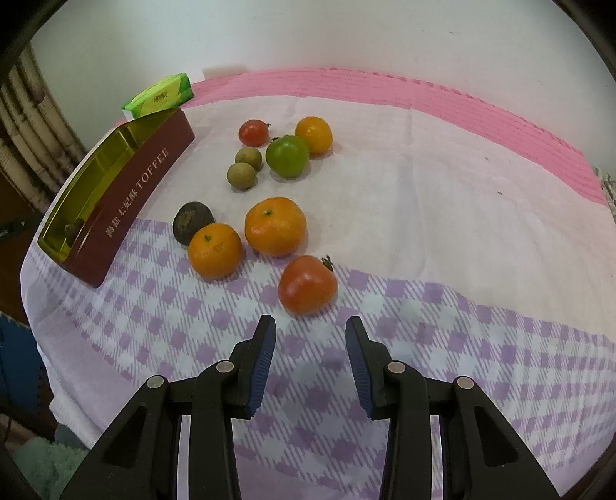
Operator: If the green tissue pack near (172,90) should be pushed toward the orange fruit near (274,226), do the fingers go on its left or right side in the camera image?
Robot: left
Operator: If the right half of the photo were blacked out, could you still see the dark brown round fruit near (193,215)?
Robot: yes
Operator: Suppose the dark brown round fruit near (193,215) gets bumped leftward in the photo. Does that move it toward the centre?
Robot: no
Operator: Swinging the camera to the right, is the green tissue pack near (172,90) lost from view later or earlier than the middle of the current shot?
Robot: earlier
